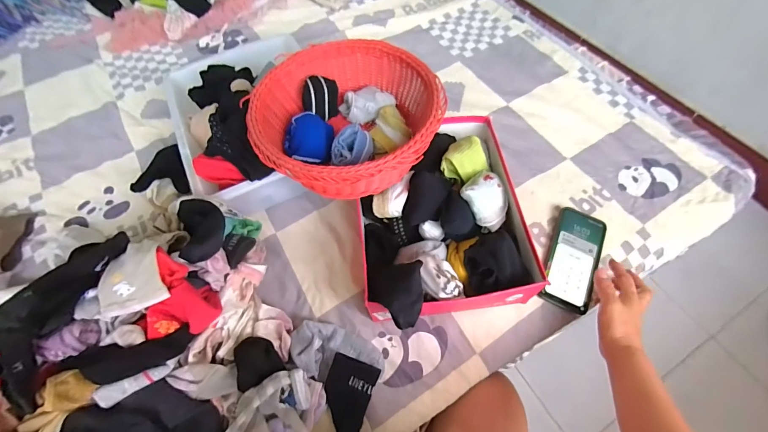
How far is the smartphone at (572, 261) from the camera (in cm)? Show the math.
Edge pixels: (583, 213), (562, 308)
Physical span across the line of sight ≈ 16.0 cm
Apparent span = √((583 - 562)² + (308 - 213)²) = 97 px
Focal length ≈ 340 px
Distance from the camera = focal length · physical span / apparent span = 340 · 16.0 / 97 = 56.1 cm
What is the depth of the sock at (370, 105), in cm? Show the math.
Edge pixels: (342, 114), (390, 93)
Physical span across the line of sight ≈ 8.9 cm
Apparent span = √((390 - 342)² + (114 - 93)²) = 52 px
Distance from the camera = focal length · physical span / apparent span = 340 · 8.9 / 52 = 58.2 cm
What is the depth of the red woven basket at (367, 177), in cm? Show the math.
Edge pixels: (246, 113), (445, 113)
Physical span across the line of sight ≈ 31.0 cm
Apparent span = 445 - 246 = 199 px
Distance from the camera = focal length · physical span / apparent span = 340 · 31.0 / 199 = 53.0 cm
